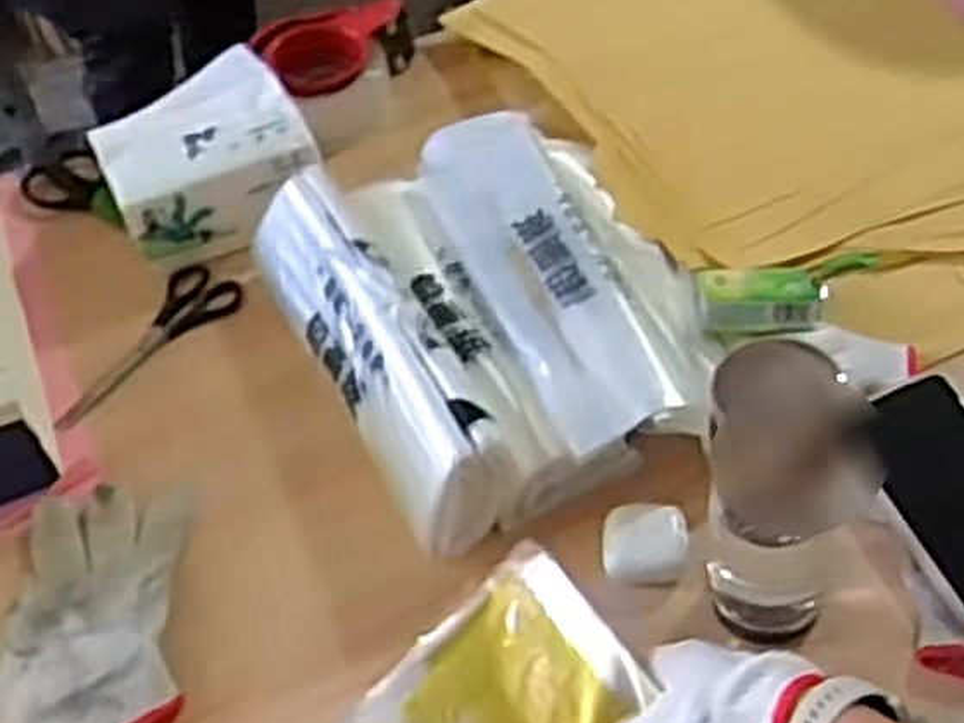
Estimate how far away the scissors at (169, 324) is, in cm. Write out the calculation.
Opposite edges: (55, 422), (243, 290)
Real span across the line of sight ≈ 16.1 cm
Apparent span = √((243 − 55)² + (422 − 290)²) = 230 px
Focal length ≈ 1240 px
Distance from the camera = focal length × real span / apparent span = 1240 × 16.1 / 230 = 86.8 cm
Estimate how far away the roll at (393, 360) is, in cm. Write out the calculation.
Opposite edges: (282, 187), (487, 535)
Real span across the line of sight ≈ 26.1 cm
Apparent span = √((487 − 282)² + (535 − 187)²) = 404 px
Distance from the camera = focal length × real span / apparent span = 1240 × 26.1 / 404 = 80.1 cm
